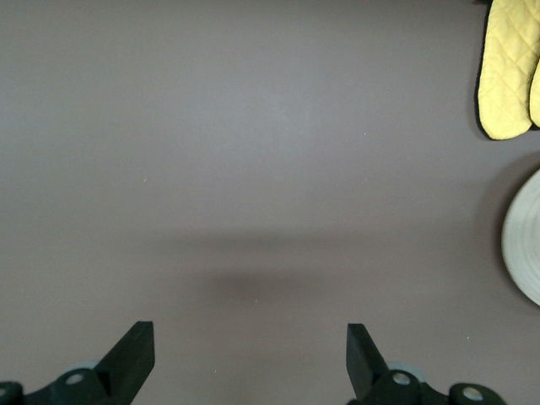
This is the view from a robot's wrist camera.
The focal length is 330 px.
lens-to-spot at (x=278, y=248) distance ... 0.558 m
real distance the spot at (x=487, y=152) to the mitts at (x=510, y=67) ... 0.133 m
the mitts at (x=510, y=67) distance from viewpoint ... 0.514 m
